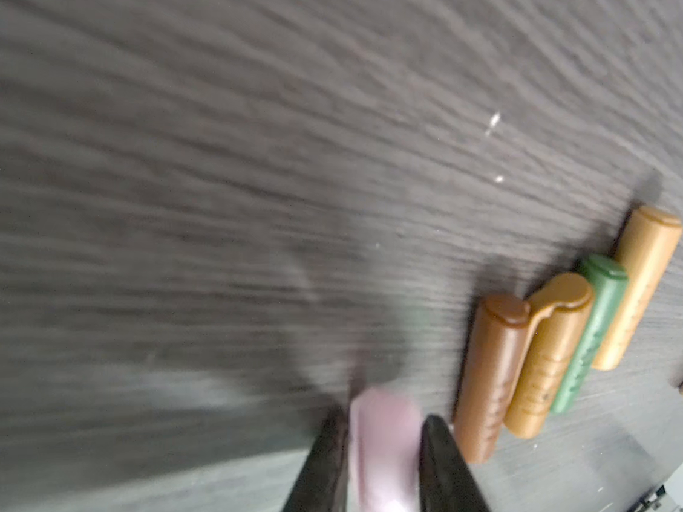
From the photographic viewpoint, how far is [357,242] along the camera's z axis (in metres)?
0.071

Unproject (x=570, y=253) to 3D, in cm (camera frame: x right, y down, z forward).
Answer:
(6.3, -0.1, 10.6)

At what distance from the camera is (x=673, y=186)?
0.363ft

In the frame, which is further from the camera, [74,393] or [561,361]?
[561,361]

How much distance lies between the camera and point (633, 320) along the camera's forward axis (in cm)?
11.8

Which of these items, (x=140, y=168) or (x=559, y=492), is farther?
(x=559, y=492)

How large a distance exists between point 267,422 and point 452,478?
0.124ft

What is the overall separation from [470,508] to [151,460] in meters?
0.057

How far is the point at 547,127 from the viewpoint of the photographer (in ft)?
0.245

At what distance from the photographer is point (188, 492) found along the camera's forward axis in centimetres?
9.1

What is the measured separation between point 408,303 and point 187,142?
2.13 inches

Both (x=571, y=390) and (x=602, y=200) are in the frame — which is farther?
(x=571, y=390)

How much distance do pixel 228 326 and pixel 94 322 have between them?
0.018m

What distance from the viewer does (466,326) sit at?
0.103 meters

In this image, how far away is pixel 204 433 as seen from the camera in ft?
0.272

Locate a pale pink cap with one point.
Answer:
(382, 491)

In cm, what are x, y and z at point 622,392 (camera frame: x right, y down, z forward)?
(15.1, 6.8, 21.1)

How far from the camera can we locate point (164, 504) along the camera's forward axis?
9.0cm
